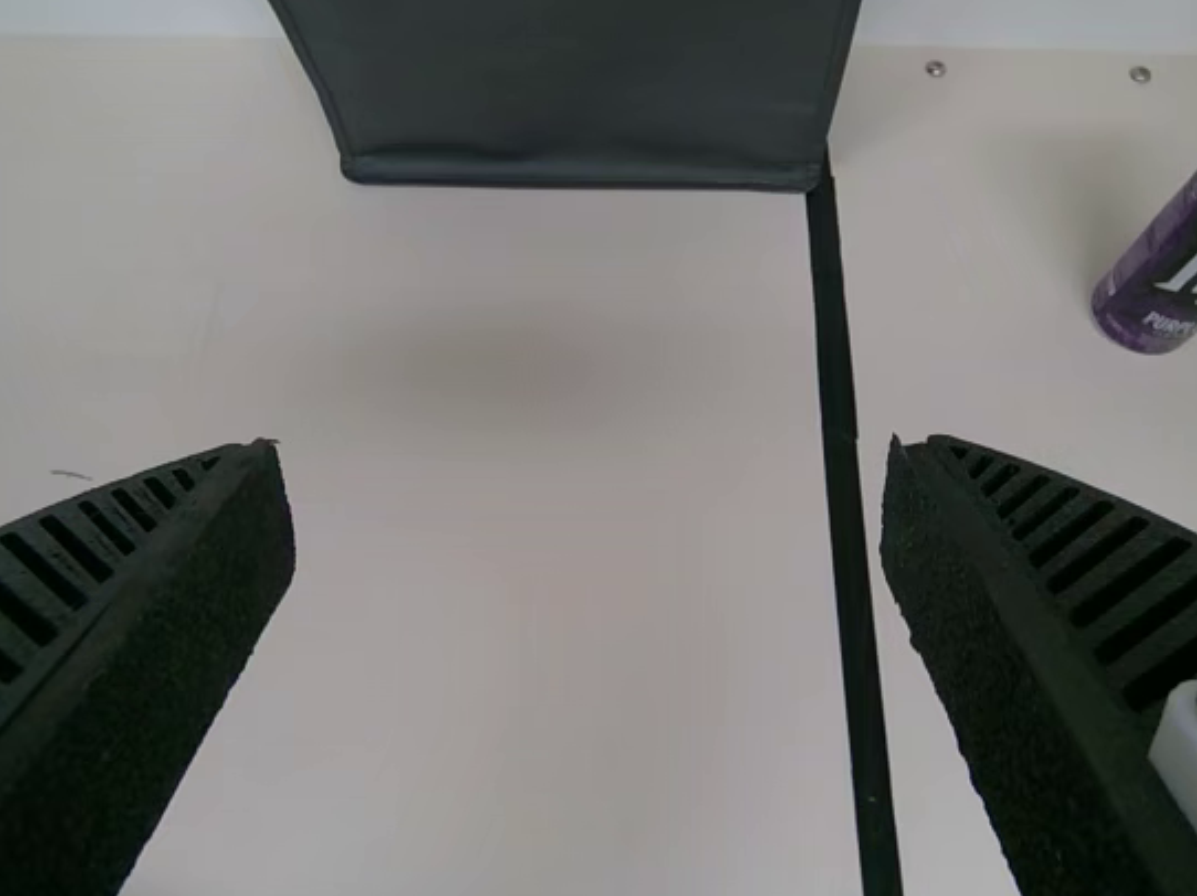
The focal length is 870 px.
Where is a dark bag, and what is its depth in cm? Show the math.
Position in the image: (498, 32)
Edge pixels: (290, 34), (851, 34)
Apparent span = 851 − 290 = 561 px
Actual span ≈ 28.7 cm
Distance from the camera = focal length × actual span ÷ apparent span = 870 × 28.7 ÷ 561 = 44.5 cm
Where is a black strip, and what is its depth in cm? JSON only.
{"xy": [831, 310], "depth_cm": 50.3}
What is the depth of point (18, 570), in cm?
8.2
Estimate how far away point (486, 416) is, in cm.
47.1
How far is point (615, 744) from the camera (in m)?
0.402
